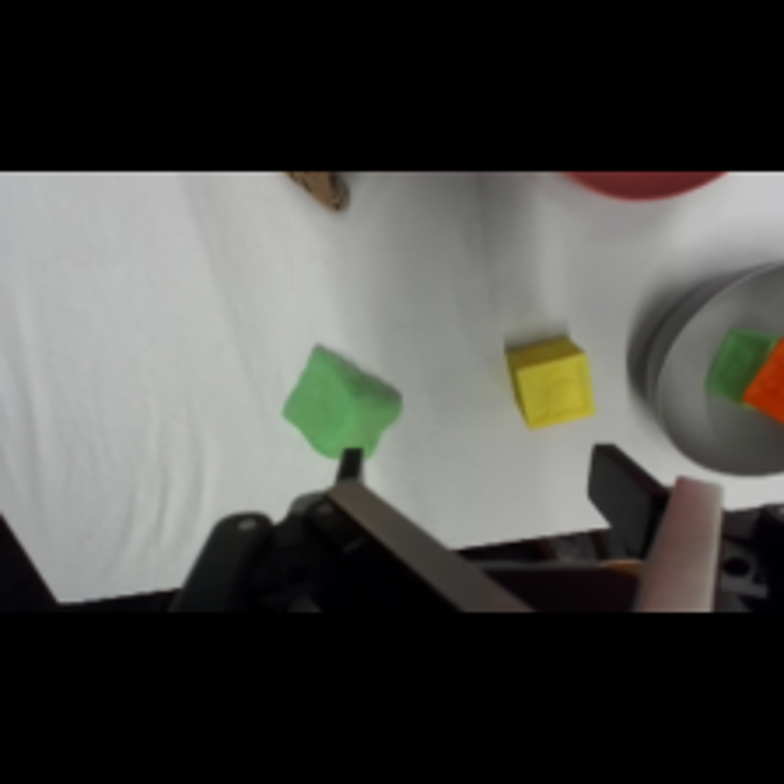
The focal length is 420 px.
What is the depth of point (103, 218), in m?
0.364
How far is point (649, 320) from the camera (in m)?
0.371
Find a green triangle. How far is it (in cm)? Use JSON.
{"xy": [341, 404], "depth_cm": 36.4}
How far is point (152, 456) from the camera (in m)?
0.450
